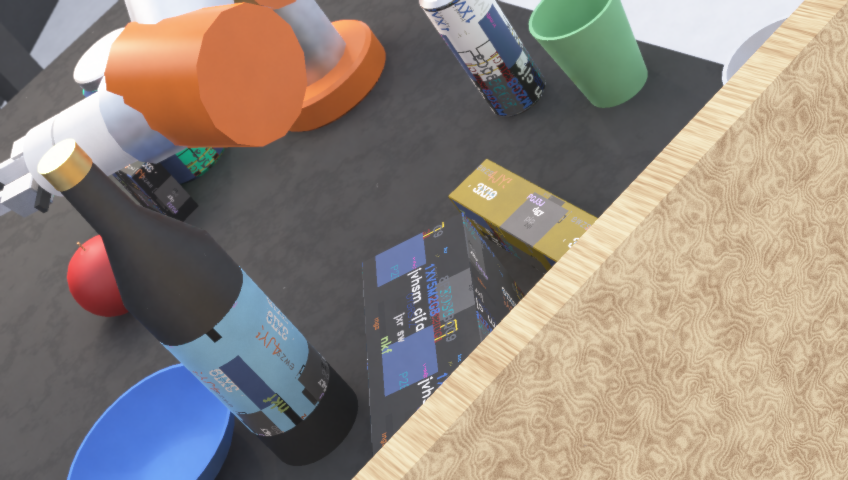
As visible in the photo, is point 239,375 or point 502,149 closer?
point 239,375

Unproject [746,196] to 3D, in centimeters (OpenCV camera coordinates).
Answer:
(13.2, -1.8, 56.2)

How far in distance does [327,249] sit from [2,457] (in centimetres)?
35.8

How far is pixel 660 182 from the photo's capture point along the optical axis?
1.786 feet

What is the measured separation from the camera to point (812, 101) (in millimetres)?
565

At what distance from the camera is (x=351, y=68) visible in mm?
1323

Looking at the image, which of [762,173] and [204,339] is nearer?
[762,173]

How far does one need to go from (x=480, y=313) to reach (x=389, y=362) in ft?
0.223

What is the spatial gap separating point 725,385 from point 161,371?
0.645 metres

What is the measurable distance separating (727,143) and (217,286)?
1.534ft

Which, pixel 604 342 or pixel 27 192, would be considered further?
pixel 27 192

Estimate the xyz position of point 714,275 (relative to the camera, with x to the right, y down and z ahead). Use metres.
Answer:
(0.119, 0.015, 0.566)

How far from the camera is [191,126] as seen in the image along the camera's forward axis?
946mm

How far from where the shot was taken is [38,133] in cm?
104.0

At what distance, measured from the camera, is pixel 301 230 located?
1243 millimetres

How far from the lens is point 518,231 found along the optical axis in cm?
101.0

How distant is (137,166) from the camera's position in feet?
4.359
